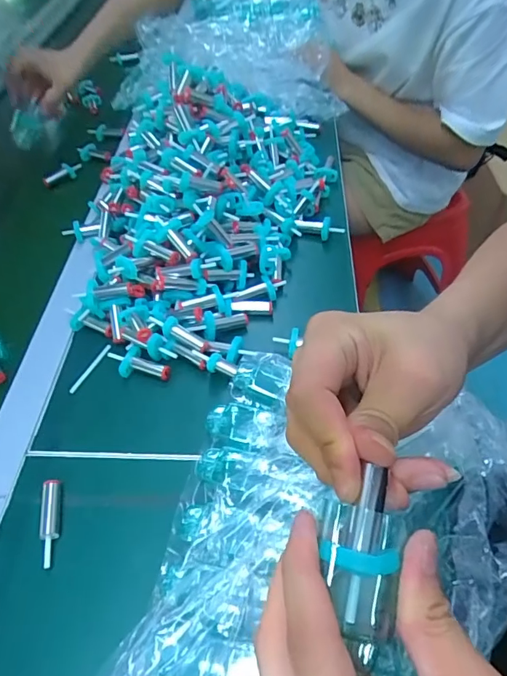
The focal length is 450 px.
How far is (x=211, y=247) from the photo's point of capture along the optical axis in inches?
19.01

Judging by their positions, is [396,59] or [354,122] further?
[354,122]

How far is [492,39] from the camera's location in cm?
58.6

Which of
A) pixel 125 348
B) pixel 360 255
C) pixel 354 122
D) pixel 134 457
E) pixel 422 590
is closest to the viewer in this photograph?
pixel 422 590

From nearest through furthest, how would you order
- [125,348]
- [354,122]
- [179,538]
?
[179,538]
[125,348]
[354,122]

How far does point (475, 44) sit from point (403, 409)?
0.617 m

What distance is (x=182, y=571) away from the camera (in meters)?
0.311

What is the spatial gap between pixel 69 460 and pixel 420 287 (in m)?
1.325

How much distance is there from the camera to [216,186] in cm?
49.1

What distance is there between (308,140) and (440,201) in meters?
0.336

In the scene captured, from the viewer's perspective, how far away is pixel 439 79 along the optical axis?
680mm

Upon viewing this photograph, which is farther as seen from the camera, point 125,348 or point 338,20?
point 338,20

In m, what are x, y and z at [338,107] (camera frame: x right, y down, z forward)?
(0.126, -0.342, 0.672)

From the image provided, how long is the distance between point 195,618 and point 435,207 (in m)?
0.816

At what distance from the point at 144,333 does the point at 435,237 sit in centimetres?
77.5

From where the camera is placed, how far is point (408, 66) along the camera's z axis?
0.684 m

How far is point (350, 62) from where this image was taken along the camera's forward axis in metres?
0.756

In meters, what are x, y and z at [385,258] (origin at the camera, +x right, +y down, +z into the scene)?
(0.286, -0.173, 0.983)

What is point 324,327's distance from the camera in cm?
21.3

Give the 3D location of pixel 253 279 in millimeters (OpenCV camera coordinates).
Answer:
(0, -63, 491)

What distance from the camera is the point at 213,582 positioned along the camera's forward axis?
30.2cm

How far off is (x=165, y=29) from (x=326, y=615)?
756 millimetres

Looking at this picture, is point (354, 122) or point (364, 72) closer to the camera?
point (364, 72)
